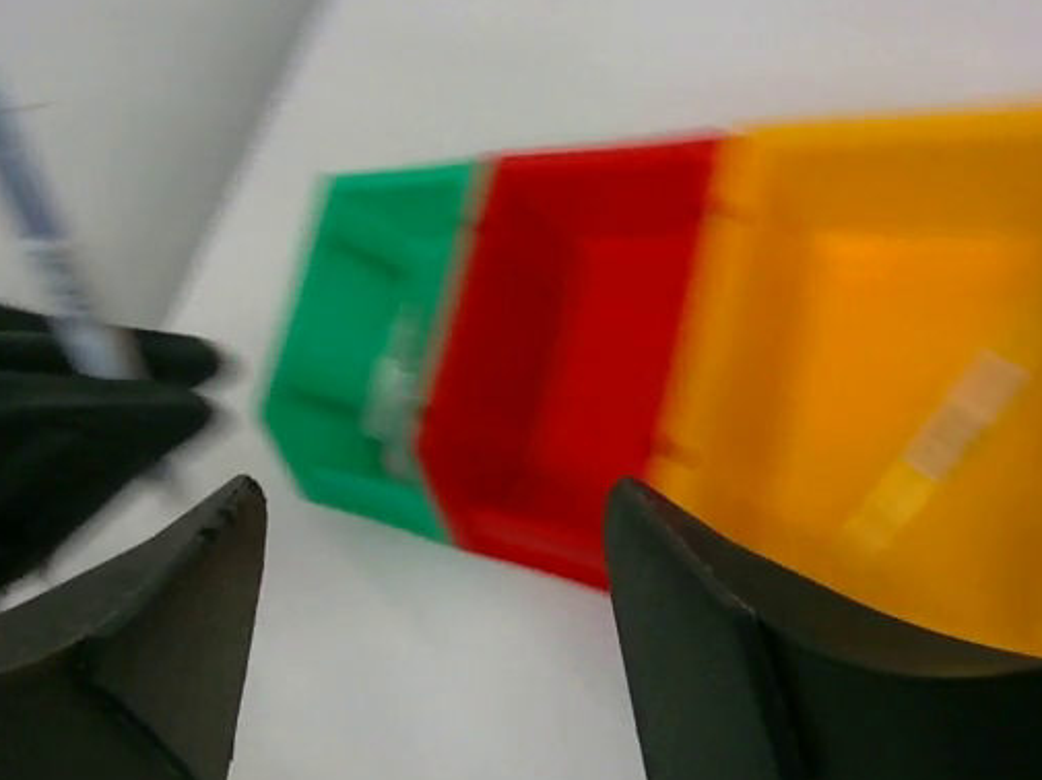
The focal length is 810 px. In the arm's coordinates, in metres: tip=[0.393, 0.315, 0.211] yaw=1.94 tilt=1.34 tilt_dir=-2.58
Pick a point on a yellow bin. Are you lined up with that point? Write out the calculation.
Yellow bin: at (882, 415)
Where the gripper would land if lowered straight down: (814, 614)
Offset right in the picture ≈ 0.038 m
Offset up in the picture ≈ 0.069 m
Picture right, in the arm's axes = (cos(yaw), sin(yaw)) = (cos(1.94), sin(1.94)) = (-0.361, 0.933)
Picture up, in the arm's axes = (-sin(yaw), cos(yaw)) = (-0.933, -0.361)
Move = offset right × picture right + offset up × picture up = 0.038 × (-0.361, 0.933) + 0.069 × (-0.933, -0.361) = (-0.078, 0.011) m
Goal = tip + move = (0.393, 0.315) + (-0.078, 0.011) = (0.315, 0.326) m
Length of the move = √((-0.078)² + 0.011²) = 0.079 m
Lined up (within 0.02 m)? 0.079 ≥ 0.02, so no
